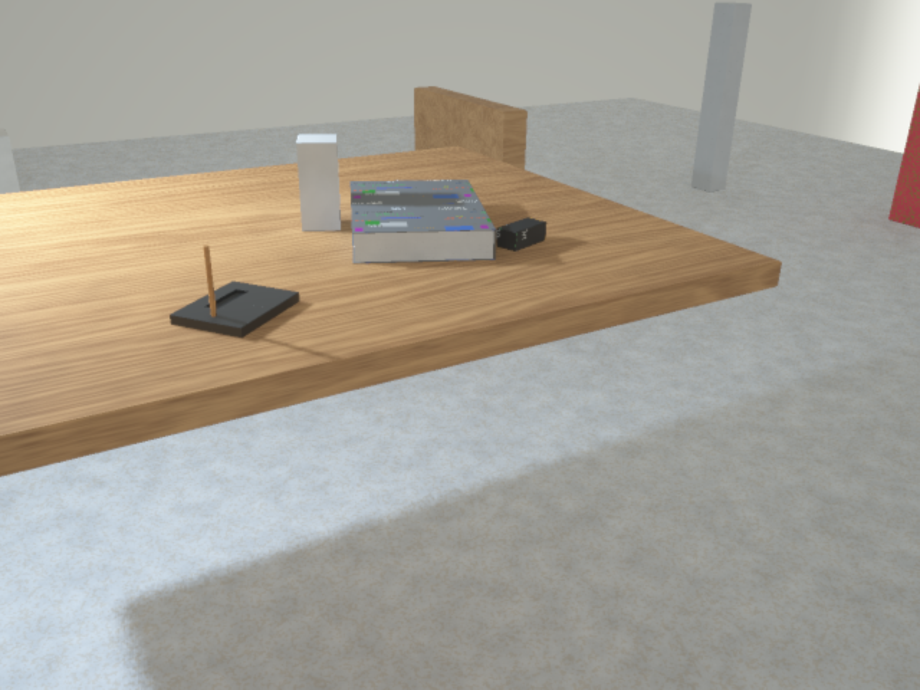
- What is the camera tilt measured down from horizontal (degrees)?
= 25
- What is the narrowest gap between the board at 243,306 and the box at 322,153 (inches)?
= 7.5
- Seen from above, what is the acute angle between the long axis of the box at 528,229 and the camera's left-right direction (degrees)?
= 49
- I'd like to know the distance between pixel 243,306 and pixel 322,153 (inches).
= 10.6
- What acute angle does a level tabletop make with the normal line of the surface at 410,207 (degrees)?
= 90
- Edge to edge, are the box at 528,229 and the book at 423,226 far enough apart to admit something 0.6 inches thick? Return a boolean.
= False
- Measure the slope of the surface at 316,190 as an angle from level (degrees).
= 90
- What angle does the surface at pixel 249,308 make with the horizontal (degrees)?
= 0
